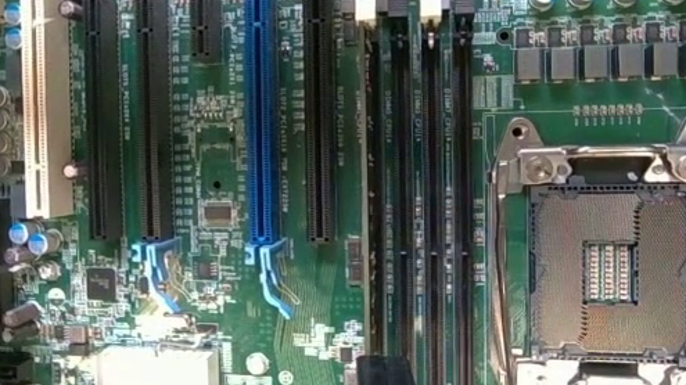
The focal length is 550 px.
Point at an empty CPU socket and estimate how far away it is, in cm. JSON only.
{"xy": [613, 273], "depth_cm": 18.0}
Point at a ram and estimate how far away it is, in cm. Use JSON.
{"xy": [372, 202], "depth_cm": 19.0}
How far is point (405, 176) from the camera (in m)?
0.188
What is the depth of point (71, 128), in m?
0.206
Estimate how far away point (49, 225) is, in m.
0.211
